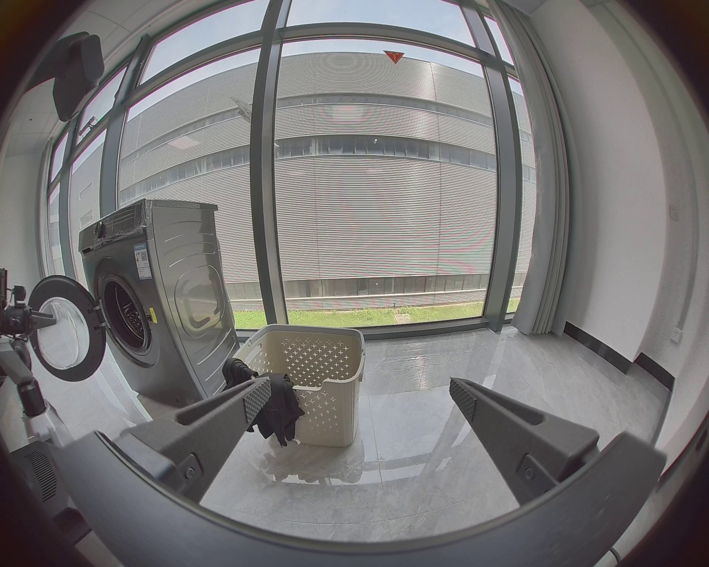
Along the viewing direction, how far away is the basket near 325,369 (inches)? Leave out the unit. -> 27.7
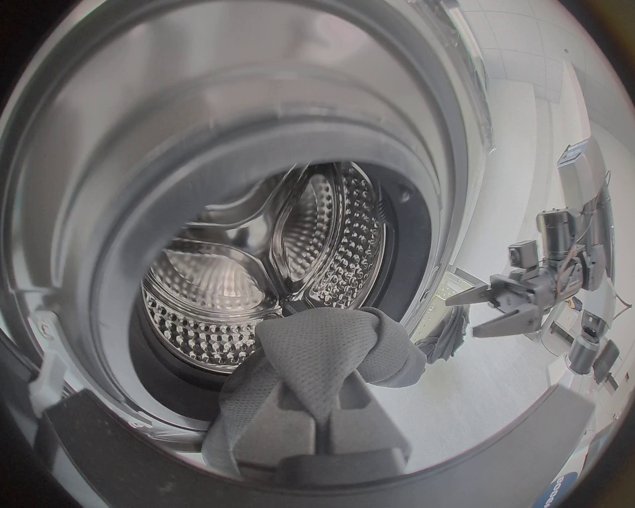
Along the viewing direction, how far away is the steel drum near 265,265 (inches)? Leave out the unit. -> 15.6
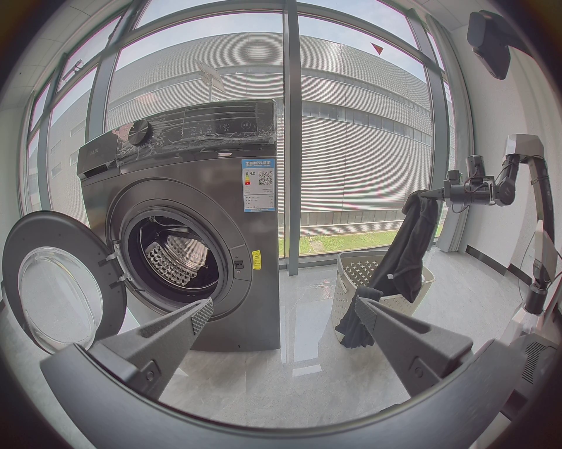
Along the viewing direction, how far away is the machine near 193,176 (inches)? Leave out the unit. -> 11.0
